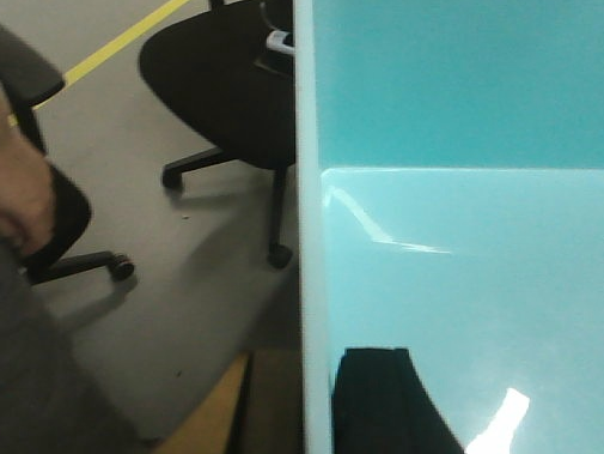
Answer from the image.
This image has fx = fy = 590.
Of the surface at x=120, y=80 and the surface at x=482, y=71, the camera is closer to the surface at x=482, y=71.
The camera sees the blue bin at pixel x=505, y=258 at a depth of 0.7 ft.
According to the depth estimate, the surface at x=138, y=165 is 5.6 ft from the camera.
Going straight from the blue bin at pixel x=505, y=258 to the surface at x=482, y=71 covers 0.2 ft.
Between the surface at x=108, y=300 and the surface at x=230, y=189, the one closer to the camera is the surface at x=108, y=300.
